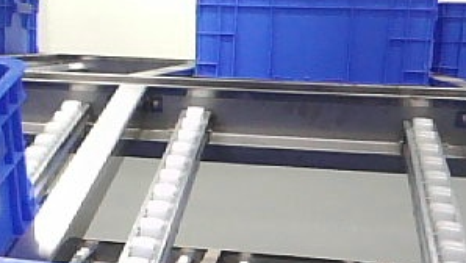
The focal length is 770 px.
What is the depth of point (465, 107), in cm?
103.8
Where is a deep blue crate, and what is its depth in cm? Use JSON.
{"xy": [340, 35], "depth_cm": 142.0}
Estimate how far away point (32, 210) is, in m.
0.765
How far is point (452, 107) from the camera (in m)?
1.040
